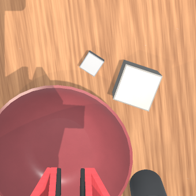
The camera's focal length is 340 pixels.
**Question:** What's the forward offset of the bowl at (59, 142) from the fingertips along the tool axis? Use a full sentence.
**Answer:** The fingertips would draw even with the bowl at (59, 142) after a forward move of 23.3 cm.

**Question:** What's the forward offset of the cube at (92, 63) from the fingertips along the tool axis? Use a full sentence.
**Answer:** The fingertips would draw even with the cube at (92, 63) after a forward move of 25.3 cm.

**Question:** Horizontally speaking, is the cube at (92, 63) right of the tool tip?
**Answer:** Yes

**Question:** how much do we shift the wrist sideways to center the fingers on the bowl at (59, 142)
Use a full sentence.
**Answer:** The left-right offset of the bowl at (59, 142) with respect to the end effector is 1.7 cm to the left.

